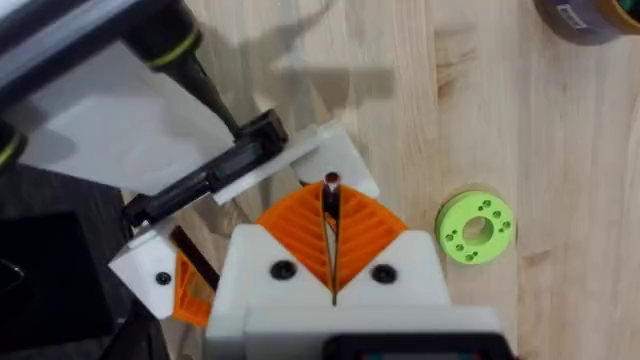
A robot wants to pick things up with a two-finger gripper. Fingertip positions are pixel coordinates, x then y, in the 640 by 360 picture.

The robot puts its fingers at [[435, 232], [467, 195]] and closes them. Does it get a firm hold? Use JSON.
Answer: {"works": false, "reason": "too_narrow"}

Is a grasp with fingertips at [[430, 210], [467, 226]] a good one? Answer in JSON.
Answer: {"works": true}

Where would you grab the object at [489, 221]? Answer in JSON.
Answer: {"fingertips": [[430, 205], [471, 223]]}

